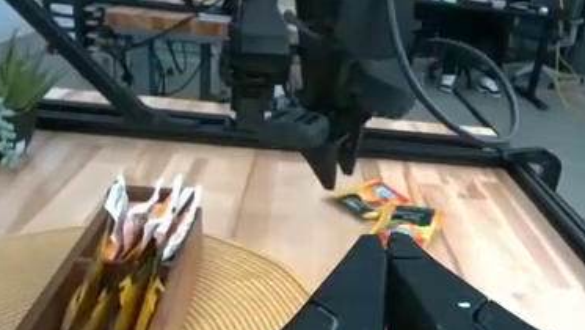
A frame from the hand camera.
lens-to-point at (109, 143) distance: 68 centimetres.
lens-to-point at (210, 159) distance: 66 centimetres.
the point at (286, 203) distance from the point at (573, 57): 512 centimetres.
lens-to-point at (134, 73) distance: 185 centimetres.
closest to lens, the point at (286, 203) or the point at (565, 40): The point at (286, 203).
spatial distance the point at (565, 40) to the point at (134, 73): 427 centimetres.
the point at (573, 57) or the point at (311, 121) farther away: The point at (573, 57).
